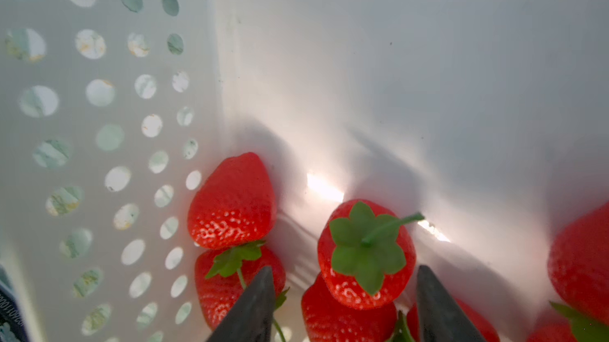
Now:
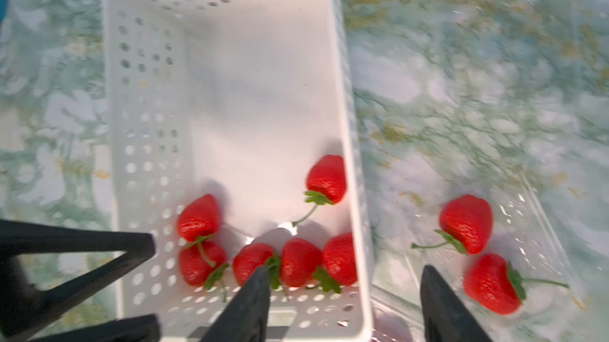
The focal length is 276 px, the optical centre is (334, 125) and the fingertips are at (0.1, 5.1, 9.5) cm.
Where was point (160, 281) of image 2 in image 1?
[160, 316]
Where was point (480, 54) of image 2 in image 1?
out of view
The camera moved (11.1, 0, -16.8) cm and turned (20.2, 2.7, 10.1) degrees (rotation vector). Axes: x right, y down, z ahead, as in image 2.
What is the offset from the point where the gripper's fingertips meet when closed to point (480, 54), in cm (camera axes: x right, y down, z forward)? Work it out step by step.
In image 1: out of view, so can't triangulate
Estimated depth ≈ 24.7 cm
Right of the camera ≈ 13.1 cm
Down from the camera ≈ -6.0 cm
Offset = (right, down, depth) - fingertips = (13.1, -6.0, 24.7) - (0.1, 5.1, 9.5) = (13.0, -11.1, 15.2) cm
Between the fingers? no
